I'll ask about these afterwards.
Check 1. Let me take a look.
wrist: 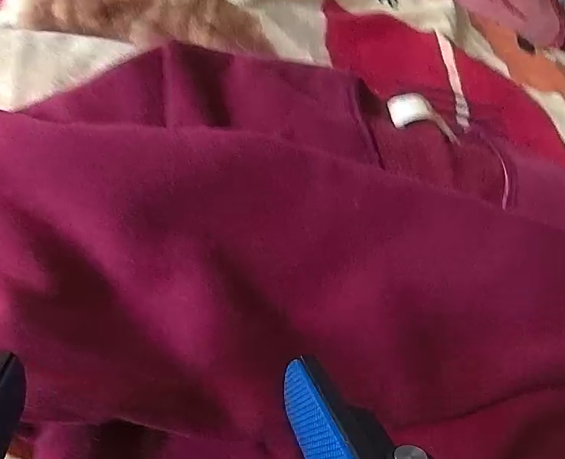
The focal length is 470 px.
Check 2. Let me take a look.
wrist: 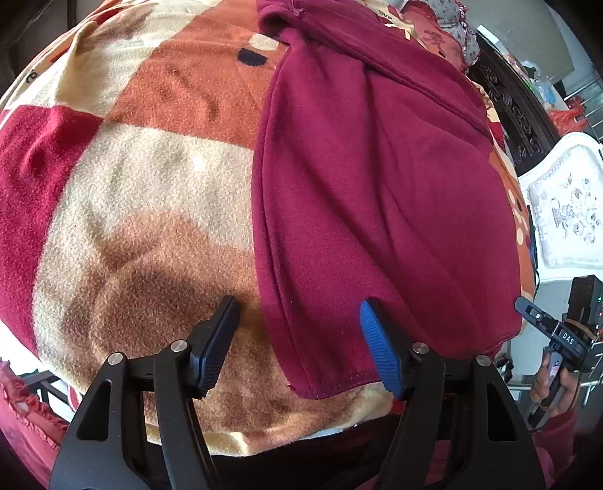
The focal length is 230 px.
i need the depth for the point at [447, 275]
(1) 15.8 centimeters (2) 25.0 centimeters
(1)
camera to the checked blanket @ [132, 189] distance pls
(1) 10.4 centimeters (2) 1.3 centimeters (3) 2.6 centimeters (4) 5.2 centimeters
(1)
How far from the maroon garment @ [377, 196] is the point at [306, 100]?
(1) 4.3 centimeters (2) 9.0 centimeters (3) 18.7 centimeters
(2)
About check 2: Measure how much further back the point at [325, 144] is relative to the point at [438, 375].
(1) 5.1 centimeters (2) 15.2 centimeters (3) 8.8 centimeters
(3)
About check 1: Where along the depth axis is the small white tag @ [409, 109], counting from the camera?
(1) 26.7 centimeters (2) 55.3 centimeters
(1)
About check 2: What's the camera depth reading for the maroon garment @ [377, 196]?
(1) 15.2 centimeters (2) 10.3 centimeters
(1)
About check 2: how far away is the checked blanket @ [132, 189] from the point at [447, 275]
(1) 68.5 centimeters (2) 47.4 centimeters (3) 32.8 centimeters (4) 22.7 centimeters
(4)
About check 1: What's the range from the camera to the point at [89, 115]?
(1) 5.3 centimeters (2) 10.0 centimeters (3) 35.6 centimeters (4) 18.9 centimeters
(4)
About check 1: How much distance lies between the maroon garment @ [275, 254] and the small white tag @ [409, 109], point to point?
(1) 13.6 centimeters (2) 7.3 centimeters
(1)
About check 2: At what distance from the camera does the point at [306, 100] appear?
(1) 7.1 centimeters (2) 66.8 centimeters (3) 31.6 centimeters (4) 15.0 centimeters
(4)
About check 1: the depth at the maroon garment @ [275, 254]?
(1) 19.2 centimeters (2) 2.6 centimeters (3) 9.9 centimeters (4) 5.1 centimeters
(1)
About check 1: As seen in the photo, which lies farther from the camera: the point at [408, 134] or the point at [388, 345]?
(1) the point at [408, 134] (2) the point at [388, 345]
(1)
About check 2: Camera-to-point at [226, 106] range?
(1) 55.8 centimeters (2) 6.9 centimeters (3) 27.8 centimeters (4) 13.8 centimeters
(4)
